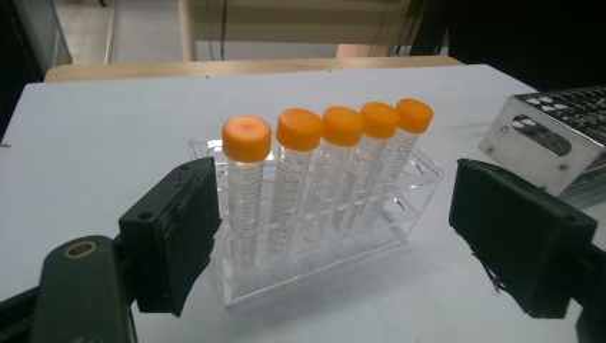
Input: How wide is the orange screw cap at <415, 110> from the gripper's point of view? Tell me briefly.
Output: A gripper closing on the orange screw cap at <415, 110> needs an opening of about 1.9cm.
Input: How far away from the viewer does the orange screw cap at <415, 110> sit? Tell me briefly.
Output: From where the picture was taken, the orange screw cap at <415, 110> is about 17.0cm away.
